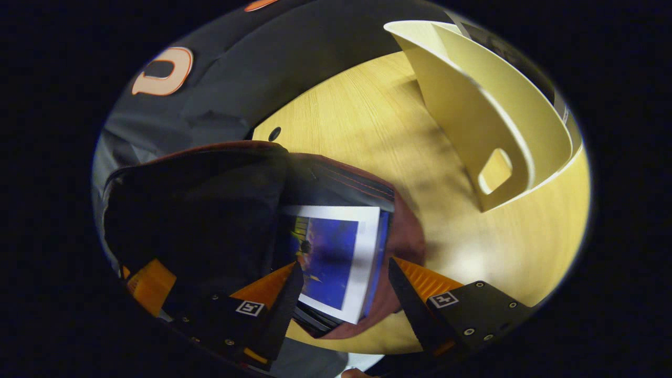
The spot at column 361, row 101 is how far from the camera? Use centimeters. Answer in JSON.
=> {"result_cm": 30.5}
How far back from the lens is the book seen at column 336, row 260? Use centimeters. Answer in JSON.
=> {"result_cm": 19.4}
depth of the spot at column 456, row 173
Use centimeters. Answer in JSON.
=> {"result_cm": 18.5}
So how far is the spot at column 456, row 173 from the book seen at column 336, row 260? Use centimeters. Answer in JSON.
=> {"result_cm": 20.5}
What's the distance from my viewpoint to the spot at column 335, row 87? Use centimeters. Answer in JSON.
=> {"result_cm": 36.7}
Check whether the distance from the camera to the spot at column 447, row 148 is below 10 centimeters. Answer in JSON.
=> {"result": false}
